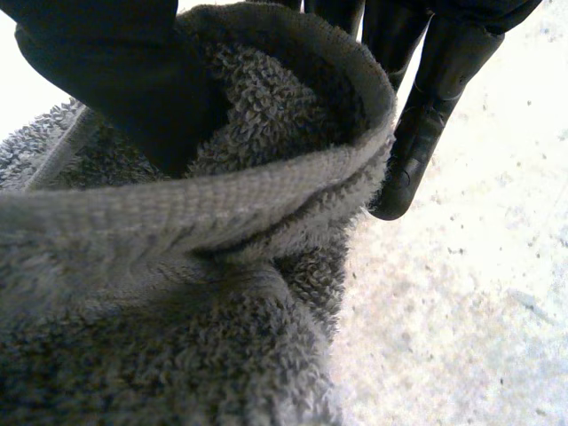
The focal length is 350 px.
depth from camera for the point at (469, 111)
667 mm

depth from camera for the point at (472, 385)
524 mm

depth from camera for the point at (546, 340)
521 mm

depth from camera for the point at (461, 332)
550 mm

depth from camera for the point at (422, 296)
581 mm

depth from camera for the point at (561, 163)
599 mm

